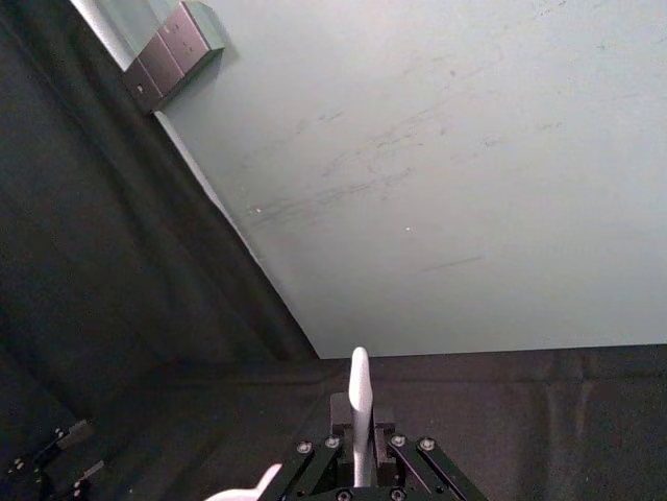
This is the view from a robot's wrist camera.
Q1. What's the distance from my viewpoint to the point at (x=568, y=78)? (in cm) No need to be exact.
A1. Estimated at 53 cm.

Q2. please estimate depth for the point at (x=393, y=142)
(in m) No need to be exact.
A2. Depth: 0.69 m.

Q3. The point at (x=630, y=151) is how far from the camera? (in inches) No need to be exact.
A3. It's roughly 21 in from the lens.

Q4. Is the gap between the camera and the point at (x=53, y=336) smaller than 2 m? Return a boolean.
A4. true

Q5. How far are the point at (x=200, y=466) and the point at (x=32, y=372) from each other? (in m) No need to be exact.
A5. Roughly 0.51 m in a straight line.

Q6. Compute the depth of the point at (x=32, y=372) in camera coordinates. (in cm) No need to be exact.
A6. Close to 79 cm.

